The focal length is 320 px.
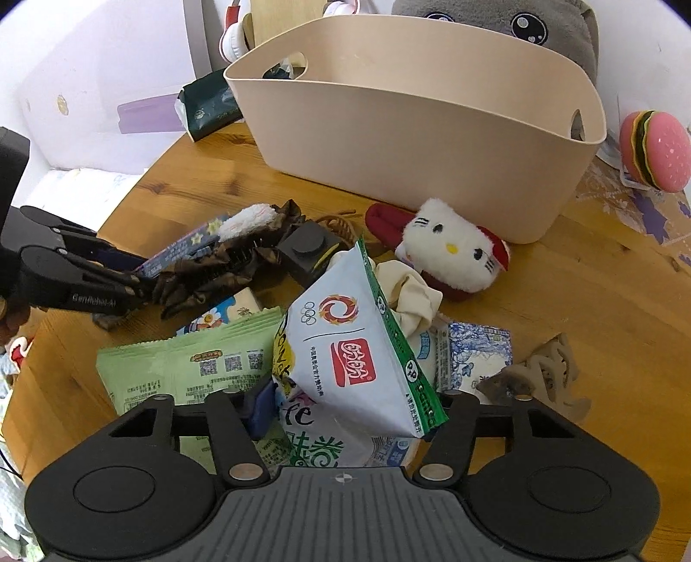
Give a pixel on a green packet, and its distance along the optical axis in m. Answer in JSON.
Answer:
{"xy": [194, 368], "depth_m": 0.150}

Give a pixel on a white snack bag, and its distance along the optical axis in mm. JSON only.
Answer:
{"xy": [350, 342], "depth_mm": 107}

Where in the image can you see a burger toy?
(652,151)

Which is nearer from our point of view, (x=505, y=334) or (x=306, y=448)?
(x=306, y=448)

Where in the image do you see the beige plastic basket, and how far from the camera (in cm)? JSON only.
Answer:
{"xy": [415, 126], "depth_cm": 16.8}

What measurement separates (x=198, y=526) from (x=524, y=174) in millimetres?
212

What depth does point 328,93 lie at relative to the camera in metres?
0.17

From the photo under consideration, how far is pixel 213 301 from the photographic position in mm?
229

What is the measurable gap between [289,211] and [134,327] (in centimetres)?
17.0

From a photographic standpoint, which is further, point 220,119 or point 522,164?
point 220,119

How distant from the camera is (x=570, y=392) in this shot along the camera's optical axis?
0.584 feet

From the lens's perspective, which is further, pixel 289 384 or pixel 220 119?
pixel 220 119

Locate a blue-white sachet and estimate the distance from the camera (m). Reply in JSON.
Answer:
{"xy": [475, 355], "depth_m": 0.173}

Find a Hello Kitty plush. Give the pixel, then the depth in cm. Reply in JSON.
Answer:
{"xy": [454, 251], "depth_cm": 18.6}

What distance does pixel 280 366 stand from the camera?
11.6cm

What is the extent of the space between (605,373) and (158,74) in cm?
79.3

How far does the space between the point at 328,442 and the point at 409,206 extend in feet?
0.63

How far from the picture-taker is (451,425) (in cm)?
7.7

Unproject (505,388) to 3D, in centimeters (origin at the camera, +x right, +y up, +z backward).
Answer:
(8.6, -4.5, -15.2)

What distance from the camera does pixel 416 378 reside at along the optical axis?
9.4cm

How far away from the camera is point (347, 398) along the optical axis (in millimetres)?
98

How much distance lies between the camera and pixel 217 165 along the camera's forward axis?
0.33 metres

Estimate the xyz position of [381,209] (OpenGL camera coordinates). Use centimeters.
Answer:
(3.0, 7.3, -24.0)
